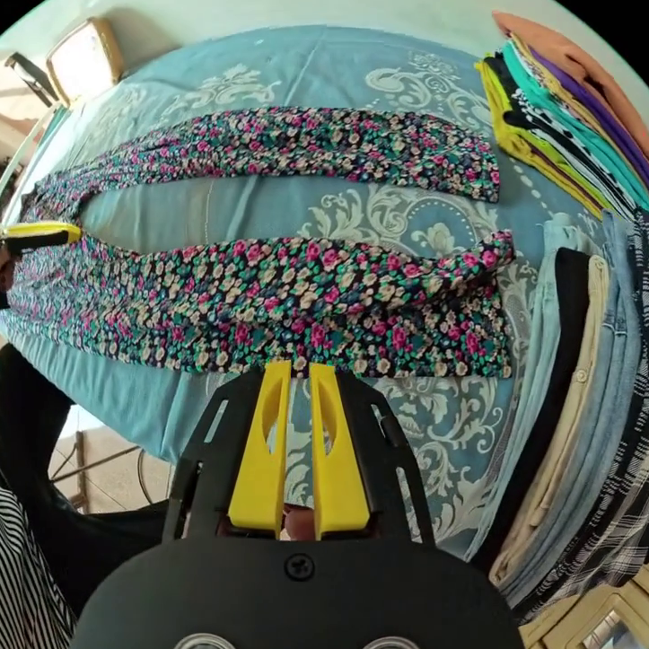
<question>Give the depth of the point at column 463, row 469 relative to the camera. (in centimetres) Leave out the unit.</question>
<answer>19.9</answer>
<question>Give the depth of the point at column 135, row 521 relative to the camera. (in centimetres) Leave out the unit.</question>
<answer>17.8</answer>
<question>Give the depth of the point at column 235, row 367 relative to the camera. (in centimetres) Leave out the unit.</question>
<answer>22.4</answer>
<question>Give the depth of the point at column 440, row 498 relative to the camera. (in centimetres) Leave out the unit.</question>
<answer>19.5</answer>
